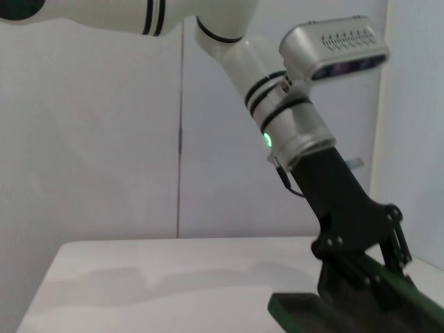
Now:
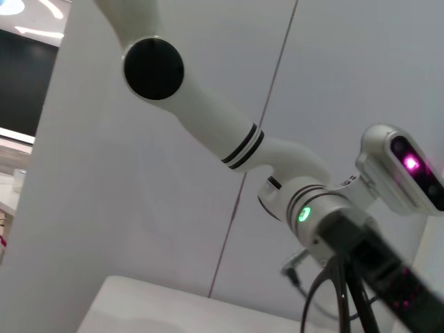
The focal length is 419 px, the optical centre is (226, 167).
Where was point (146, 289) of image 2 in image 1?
[105, 247]
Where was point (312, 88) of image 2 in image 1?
out of view
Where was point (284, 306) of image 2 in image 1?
[257, 227]
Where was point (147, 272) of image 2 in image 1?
[104, 231]
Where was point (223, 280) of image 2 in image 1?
[187, 218]
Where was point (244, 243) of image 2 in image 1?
[199, 174]
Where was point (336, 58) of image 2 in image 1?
out of view
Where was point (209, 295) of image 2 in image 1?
[177, 236]
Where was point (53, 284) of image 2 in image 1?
[4, 269]
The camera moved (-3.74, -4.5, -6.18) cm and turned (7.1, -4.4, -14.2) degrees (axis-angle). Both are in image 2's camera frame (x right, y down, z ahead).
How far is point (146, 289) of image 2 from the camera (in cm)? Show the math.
In image 1: (105, 247)
Lens distortion: small
With the camera's turn undone = (105, 247) rotated by (-7.1, 4.4, 14.2) degrees = (114, 271)
Disparity in x = 114 - 146 = -32 px
Pixels from centre = 114 - 226 = -112 px
Depth = (focal length · move right - pixels from centre · move ahead) / disparity = (419 · (-3.74) - (-112) · (-6.18)) / (-32) = (-1567.06 - 692.16) / (-32) = -2259.22 / (-32) = 70.6 cm
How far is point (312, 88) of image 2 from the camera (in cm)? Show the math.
In image 1: out of view, so can't triangulate
Depth ≈ 78.1 cm
